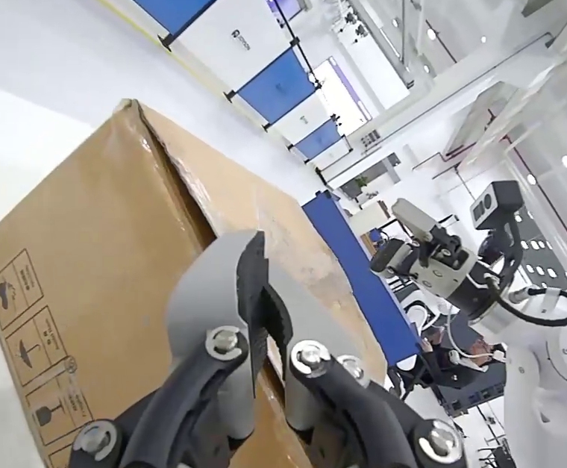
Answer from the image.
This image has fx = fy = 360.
What is the depth value of the point at [317, 101]?
A. 5.83 m
B. 3.07 m
A
Report the depth value at the point at [325, 54].
A. 3.42 m
B. 6.91 m
C. 13.95 m
B
I need to know if the handling symbols at [27, 339] is closer than 0.4 m to the camera.
A. Yes
B. No
A
Tell me the distance from the camera to the point at [242, 369].
A. 0.08 m
B. 0.33 m
C. 0.17 m
A
Check whether the distance from the camera to the point at [76, 179] exceeds 0.3 m.
A. Yes
B. No
B
